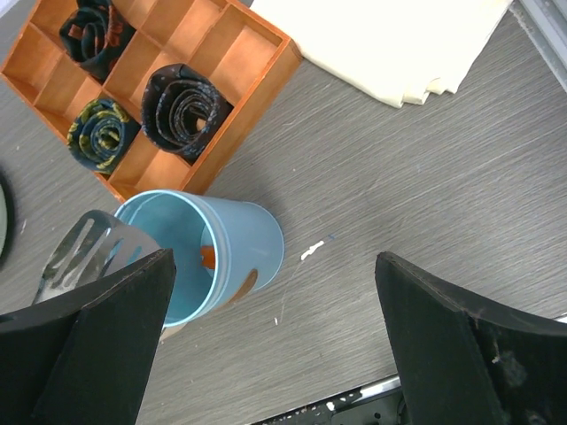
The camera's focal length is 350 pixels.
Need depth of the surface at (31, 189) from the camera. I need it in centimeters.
52.3 cm
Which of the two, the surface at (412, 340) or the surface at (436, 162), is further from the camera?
the surface at (436, 162)
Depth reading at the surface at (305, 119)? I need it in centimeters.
39.0 cm
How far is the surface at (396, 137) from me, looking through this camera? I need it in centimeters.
35.9 cm
